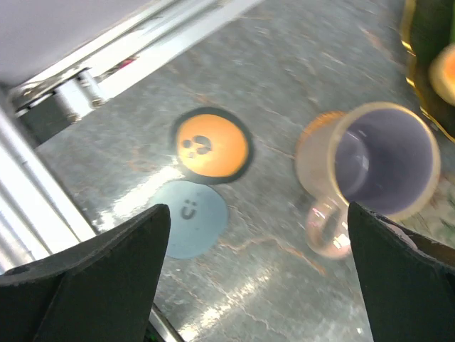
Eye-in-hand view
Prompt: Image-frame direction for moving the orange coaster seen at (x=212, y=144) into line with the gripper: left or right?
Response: Right

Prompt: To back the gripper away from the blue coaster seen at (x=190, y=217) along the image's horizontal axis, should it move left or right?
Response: Right

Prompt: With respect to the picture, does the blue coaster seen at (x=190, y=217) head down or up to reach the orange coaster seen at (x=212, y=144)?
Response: Up

